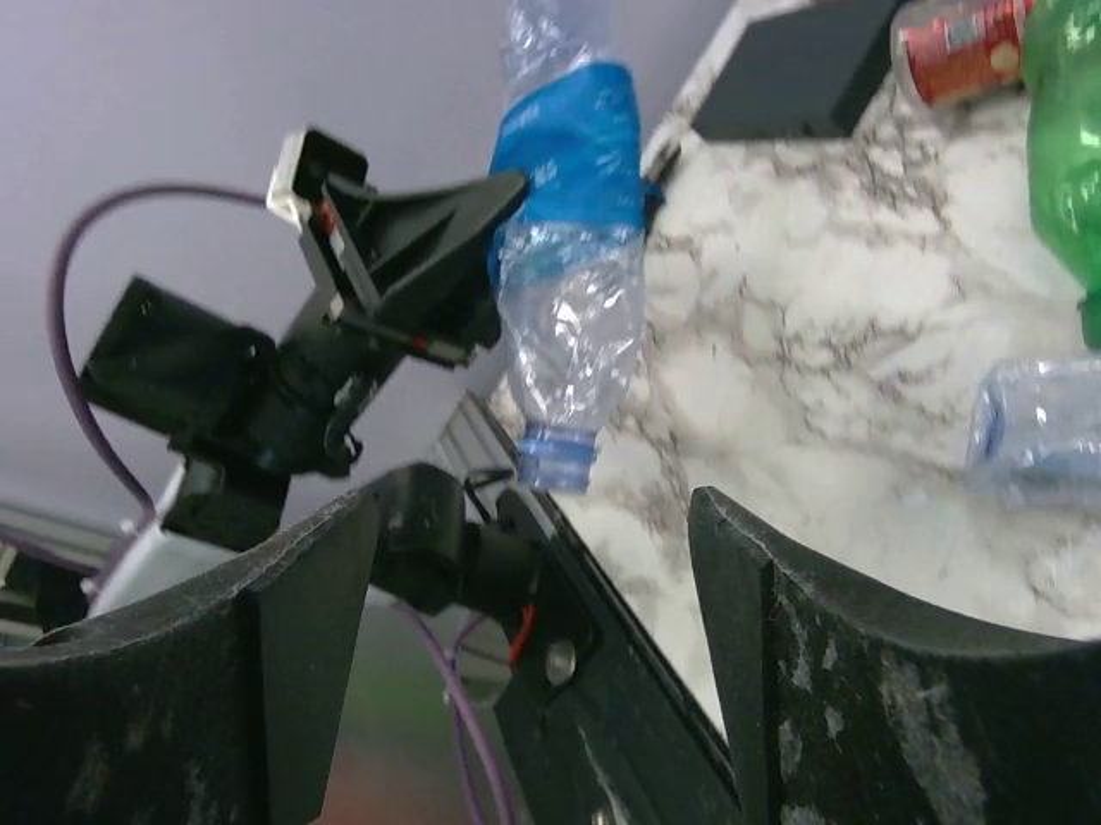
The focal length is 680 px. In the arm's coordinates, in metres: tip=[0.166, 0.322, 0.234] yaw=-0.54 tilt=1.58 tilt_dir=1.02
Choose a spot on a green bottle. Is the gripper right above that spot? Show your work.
Green bottle: at (1064, 26)
Going straight down, the gripper lands at: (982, 711)
Error right in the picture: about 0.159 m
Error up in the picture: about 0.218 m
Picture right, in the arm's axes = (cos(yaw), sin(yaw)) = (cos(-0.54), sin(-0.54)) = (0.858, -0.514)
Picture up, in the arm's axes = (-sin(yaw), cos(yaw)) = (0.514, 0.858)
Move = error right * picture right + error up * picture up = 0.159 * (0.858, -0.514) + 0.218 * (0.514, 0.858) = (0.248, 0.105) m
Target = tip + move = (0.166, 0.322) + (0.248, 0.105) = (0.414, 0.427) m
Length of the move = sqrt(0.248^2 + 0.105^2) = 0.269 m
Lined up (within 0.02 m)? 0.269 >= 0.02, so no
